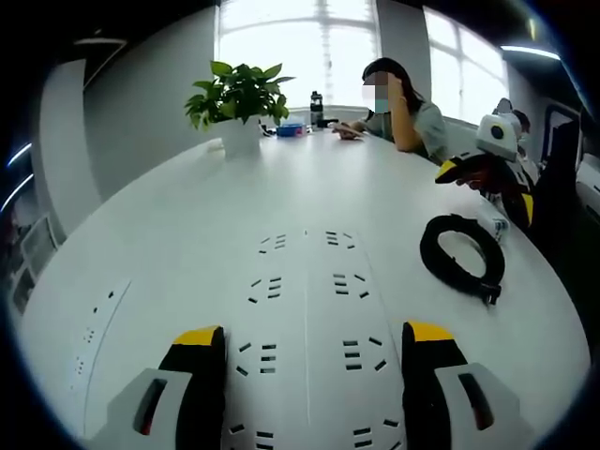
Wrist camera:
Ranking the white desk @ (187, 234) and the spot at (435, 232) by depth, the farther comes out as the white desk @ (187, 234).
Ranking the spot at (304, 215) and the spot at (388, 175) by depth, the farther comes out as the spot at (388, 175).
Ranking the spot at (167, 215) and the spot at (403, 215) by depth, the farther comes out as the spot at (167, 215).
Ranking the spot at (308, 285) and the spot at (329, 380) by depth, the farther comes out as the spot at (308, 285).
From the white desk @ (187, 234) to the spot at (167, 215) it is 4.1in.
The spot at (435, 232) and the spot at (388, 175) are 8.8in apart.
